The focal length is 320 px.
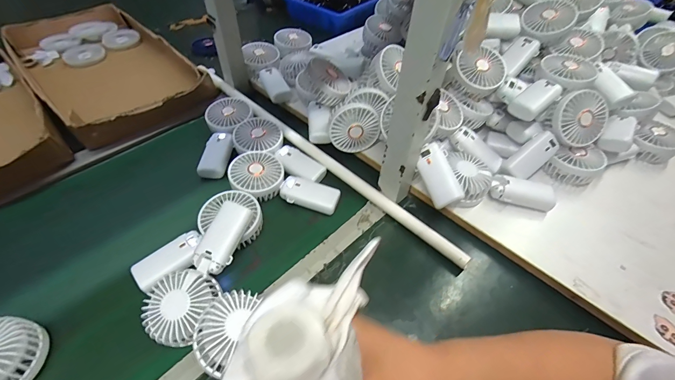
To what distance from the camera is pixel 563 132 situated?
20.22 inches

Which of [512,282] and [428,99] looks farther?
[512,282]

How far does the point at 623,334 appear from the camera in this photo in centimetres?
40.2

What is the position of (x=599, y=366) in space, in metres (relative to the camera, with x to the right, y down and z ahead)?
(0.228, 0.154, 0.282)

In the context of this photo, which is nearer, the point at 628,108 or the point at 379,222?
the point at 379,222

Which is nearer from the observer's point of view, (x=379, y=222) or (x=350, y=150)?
(x=379, y=222)

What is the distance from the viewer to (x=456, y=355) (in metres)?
0.252

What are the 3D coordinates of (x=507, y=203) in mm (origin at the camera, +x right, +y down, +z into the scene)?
(264, 20, 502)

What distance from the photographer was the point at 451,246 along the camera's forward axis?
18.13 inches

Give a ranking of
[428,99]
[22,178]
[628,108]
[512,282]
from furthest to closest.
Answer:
[628,108] → [22,178] → [512,282] → [428,99]

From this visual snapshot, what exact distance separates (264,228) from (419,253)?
0.238 m

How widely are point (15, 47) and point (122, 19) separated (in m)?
0.244

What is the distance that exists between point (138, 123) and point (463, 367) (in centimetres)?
64.7

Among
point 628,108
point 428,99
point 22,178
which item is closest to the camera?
point 428,99

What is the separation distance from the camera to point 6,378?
1.106 ft

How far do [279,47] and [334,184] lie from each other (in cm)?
39.5

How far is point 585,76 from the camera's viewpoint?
0.528 meters

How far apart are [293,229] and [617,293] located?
45.2 centimetres

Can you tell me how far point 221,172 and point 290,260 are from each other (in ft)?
0.660

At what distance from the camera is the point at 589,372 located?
0.280 meters

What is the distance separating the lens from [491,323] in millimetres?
419

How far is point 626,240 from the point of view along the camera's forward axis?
48.5 cm

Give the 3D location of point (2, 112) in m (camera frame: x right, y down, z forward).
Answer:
(-0.637, -0.147, 0.616)
